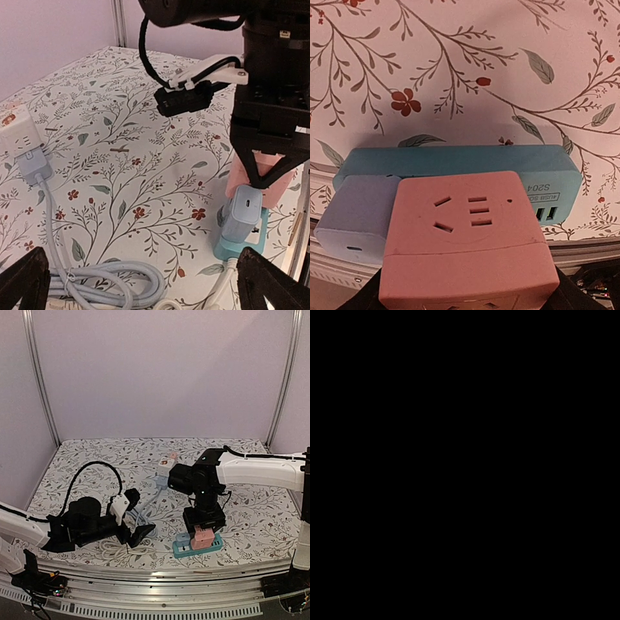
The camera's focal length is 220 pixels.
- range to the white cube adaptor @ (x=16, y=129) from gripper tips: 28 centimeters
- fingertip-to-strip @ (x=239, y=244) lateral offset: 10 centimeters to the right
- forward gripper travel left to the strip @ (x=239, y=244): 8 centimeters
